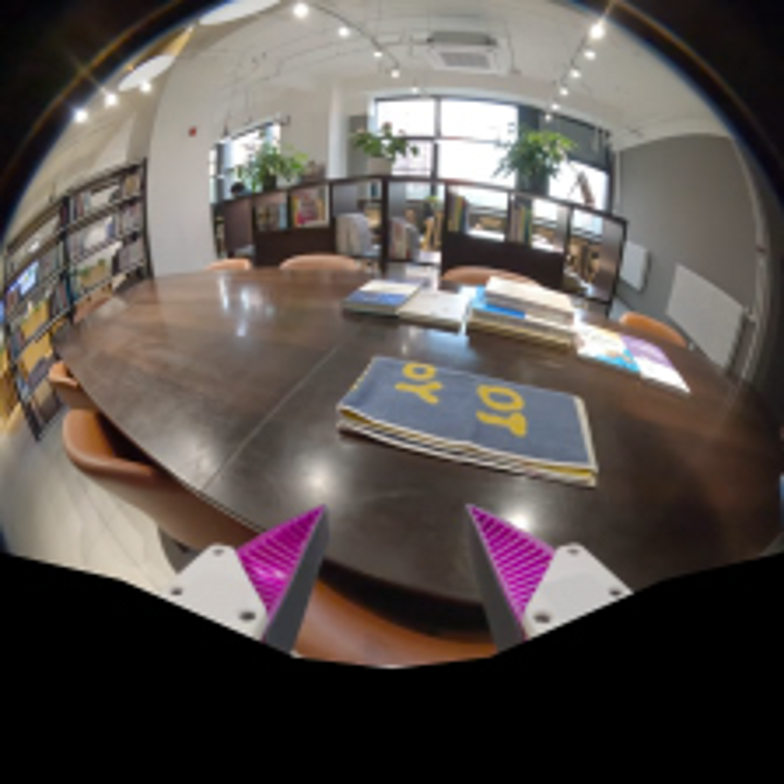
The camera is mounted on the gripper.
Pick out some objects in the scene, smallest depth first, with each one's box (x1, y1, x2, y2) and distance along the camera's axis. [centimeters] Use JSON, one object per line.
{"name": "stack of books", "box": [336, 357, 598, 486], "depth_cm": 43.7}
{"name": "stack of books", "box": [574, 326, 690, 396], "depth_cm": 58.5}
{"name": "stack of books", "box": [466, 287, 574, 350], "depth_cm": 64.2}
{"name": "white book", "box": [399, 290, 469, 329], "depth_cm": 74.3}
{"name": "blue book", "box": [343, 280, 420, 315], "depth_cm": 77.0}
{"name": "brown leather chair", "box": [441, 266, 539, 287], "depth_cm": 104.0}
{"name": "green potted plant", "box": [354, 122, 420, 175], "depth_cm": 162.0}
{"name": "green potted plant", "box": [234, 140, 308, 192], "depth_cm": 172.2}
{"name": "white radiator", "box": [620, 242, 648, 290], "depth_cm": 329.1}

